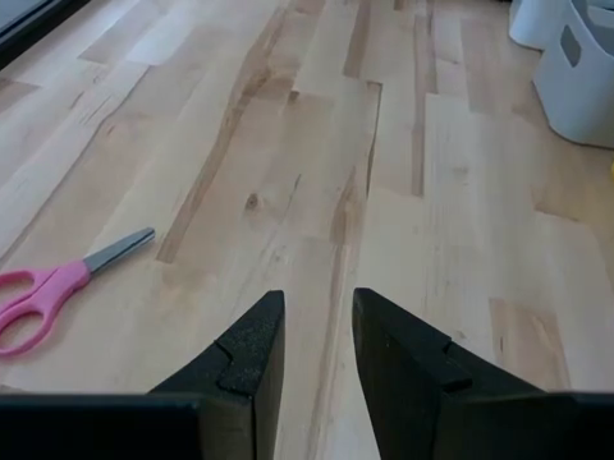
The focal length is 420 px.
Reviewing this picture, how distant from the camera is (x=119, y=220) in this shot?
11.23 inches

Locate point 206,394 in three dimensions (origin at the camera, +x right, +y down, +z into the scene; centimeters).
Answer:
(-1.4, 2.3, 5.7)

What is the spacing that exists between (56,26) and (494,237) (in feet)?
1.623

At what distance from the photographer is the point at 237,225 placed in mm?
294

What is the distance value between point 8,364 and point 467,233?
0.307 meters

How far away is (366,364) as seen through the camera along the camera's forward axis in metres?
0.093

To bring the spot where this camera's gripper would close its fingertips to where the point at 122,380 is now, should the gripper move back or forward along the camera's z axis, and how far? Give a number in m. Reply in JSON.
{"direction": "forward", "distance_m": 0.105}

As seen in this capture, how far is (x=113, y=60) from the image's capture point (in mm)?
413

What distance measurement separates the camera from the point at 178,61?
1.392ft

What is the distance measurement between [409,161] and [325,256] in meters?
0.130

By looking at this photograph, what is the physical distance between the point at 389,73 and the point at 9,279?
0.397 metres

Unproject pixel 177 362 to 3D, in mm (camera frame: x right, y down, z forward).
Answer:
(-73, 74, 227)

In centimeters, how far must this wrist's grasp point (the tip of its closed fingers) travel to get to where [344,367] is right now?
13.6

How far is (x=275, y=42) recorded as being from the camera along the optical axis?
0.471 meters

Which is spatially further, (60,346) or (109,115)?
(109,115)

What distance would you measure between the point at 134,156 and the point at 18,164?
0.088m

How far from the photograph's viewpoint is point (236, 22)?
493 millimetres

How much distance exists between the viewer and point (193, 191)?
0.312 meters

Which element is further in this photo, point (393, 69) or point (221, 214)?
point (393, 69)

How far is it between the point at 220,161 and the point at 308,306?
0.147 m

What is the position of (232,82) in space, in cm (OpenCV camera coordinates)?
(-7.5, -14.7, 41.1)

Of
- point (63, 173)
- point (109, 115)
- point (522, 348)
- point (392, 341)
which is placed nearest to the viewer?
point (392, 341)

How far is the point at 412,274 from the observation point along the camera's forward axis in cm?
28.4

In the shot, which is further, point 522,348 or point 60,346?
point 522,348

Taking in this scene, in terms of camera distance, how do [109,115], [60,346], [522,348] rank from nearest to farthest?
[60,346], [522,348], [109,115]

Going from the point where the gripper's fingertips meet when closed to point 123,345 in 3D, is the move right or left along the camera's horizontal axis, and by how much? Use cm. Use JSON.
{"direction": "left", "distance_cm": 10.8}

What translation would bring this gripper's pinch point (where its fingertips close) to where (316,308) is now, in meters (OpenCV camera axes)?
(0.002, 0.029, 0.149)
